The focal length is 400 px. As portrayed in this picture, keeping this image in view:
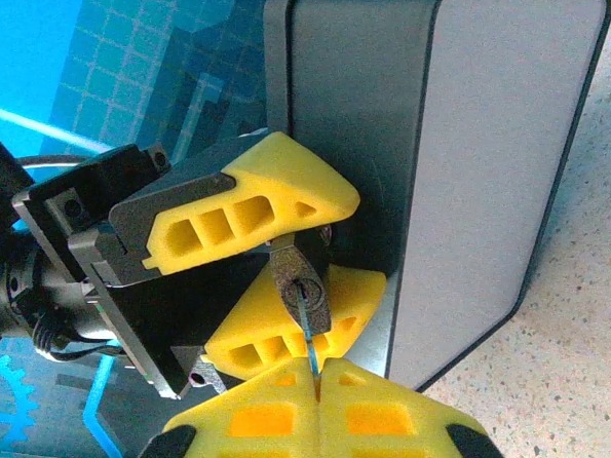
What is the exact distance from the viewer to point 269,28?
127 millimetres

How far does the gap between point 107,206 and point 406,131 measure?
0.105 metres

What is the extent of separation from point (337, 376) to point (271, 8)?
4.27 inches

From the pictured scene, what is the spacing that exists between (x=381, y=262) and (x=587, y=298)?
137 millimetres

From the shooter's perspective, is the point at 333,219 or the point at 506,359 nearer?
the point at 333,219

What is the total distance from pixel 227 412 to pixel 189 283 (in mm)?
84

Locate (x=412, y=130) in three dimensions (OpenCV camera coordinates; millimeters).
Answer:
(30, -28, 113)

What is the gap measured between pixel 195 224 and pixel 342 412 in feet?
0.214

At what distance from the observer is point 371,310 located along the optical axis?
129 millimetres

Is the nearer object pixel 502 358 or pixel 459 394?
pixel 502 358

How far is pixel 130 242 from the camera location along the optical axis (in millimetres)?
116

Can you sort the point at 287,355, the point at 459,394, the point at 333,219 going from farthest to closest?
the point at 459,394
the point at 287,355
the point at 333,219

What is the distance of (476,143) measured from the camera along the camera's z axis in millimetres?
136

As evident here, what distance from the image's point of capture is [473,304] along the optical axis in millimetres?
183

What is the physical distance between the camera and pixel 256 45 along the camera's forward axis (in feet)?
1.890

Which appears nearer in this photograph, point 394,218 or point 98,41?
point 394,218

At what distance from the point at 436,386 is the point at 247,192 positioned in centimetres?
23.6

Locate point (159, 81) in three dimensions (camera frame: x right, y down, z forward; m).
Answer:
(-0.203, -0.205, 0.563)

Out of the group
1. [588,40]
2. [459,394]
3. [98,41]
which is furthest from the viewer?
[98,41]

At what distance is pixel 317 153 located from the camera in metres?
0.135

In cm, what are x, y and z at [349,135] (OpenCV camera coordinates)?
(1.4, -2.9, 12.6)

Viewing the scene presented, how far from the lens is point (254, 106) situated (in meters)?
0.596

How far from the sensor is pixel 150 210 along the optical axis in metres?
0.112
